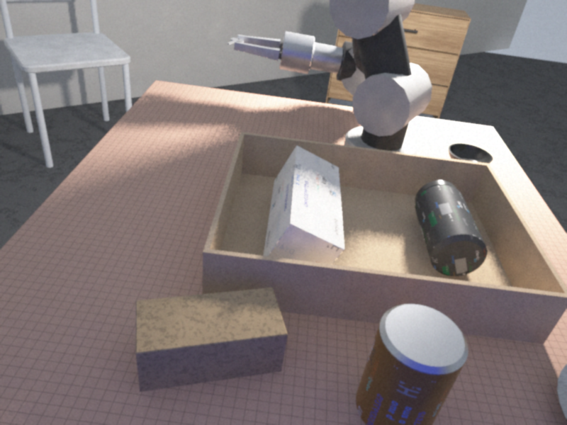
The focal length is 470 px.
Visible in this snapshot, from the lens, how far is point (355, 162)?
2.484ft

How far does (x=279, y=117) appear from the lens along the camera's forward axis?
994mm

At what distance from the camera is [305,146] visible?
746mm

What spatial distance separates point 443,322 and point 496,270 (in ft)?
0.935

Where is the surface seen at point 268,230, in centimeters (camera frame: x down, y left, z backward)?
(2.3, 1.9, -60.5)

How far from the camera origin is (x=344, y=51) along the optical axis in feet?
3.129

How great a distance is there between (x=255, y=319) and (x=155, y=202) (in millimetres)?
312

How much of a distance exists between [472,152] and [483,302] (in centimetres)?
48.4

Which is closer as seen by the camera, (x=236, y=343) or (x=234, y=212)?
(x=236, y=343)

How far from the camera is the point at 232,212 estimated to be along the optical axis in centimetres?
68.7

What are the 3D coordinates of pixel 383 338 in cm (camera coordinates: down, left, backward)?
(10.4, -8.3, -38.7)

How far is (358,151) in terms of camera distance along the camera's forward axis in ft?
2.445

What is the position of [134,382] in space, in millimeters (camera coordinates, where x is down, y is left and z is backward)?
(162, 142, -447)

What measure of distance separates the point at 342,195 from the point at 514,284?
0.915 feet

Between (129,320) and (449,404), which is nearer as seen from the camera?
(449,404)

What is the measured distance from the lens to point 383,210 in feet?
2.422

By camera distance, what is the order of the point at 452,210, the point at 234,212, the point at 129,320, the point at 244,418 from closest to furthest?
the point at 244,418 < the point at 129,320 < the point at 452,210 < the point at 234,212

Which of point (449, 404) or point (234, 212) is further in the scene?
point (234, 212)

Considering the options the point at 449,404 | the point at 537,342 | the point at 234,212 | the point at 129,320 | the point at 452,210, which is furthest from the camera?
the point at 234,212

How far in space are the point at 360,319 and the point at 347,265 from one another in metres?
0.094

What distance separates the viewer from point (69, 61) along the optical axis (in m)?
1.943

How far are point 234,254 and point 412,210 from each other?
360 mm

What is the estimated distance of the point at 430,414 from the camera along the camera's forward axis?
1.316 ft
